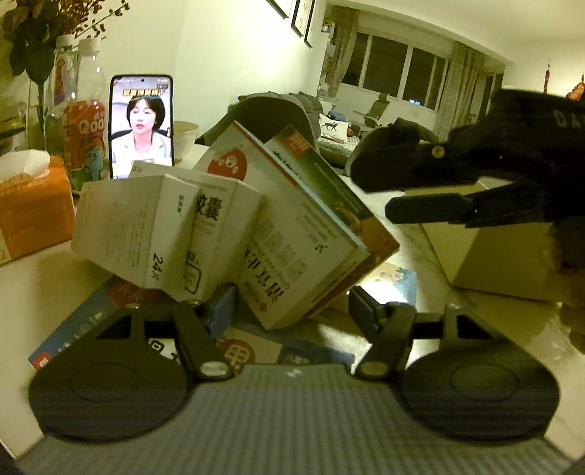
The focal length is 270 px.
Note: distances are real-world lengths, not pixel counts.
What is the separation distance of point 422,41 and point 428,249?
4634mm

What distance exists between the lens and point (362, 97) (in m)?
3.916

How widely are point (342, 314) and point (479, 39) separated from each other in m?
4.199

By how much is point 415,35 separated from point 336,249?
4.805 m

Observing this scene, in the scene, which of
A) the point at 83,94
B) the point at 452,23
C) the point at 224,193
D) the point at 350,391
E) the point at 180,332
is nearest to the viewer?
the point at 350,391

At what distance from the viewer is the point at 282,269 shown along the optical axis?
6.12 inches

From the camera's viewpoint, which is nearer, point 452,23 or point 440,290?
point 440,290

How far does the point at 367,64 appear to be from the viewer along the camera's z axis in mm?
3751

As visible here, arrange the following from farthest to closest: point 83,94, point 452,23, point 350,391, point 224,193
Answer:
point 452,23 > point 83,94 > point 224,193 > point 350,391

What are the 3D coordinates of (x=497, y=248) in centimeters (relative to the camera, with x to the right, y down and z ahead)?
(21.5, 2.2, 23.3)

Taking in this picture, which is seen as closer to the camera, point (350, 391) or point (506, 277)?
point (350, 391)

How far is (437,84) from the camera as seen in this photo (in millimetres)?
3631

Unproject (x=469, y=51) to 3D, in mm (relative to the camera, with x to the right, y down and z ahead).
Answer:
(2816, -2857, 3026)

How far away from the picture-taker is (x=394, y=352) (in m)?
0.068

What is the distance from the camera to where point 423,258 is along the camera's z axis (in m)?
0.307

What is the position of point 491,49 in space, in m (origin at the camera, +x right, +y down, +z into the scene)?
(2.685, -2.450, 2.358)

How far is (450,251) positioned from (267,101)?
1.018m

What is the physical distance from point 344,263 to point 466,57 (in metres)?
4.932

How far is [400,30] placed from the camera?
328.3 centimetres

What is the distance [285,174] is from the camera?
5.84 inches

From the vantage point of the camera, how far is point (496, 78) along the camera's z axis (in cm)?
288.7

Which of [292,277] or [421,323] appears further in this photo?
[292,277]

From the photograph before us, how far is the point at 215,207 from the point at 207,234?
18mm
